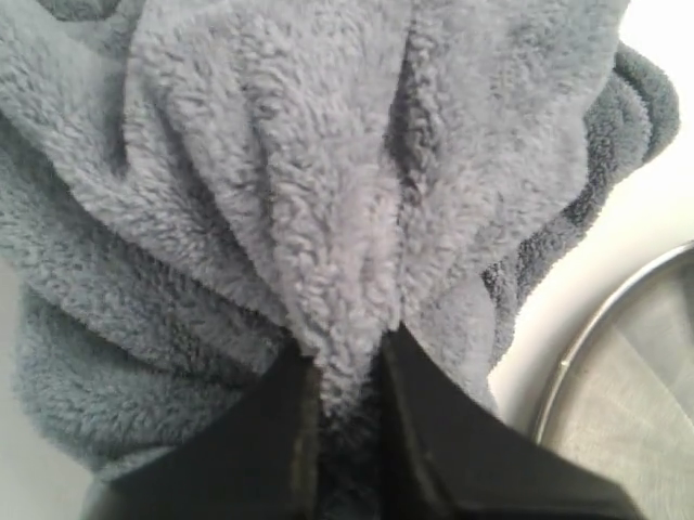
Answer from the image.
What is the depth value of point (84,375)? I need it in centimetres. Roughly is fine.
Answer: around 14 cm
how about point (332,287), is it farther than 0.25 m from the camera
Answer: no
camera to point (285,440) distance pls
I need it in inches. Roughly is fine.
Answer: around 3 in
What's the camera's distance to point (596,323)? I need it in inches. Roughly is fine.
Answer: around 10 in
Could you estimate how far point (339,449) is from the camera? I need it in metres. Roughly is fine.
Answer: around 0.10 m
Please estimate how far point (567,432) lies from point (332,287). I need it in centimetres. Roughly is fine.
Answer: around 19 cm
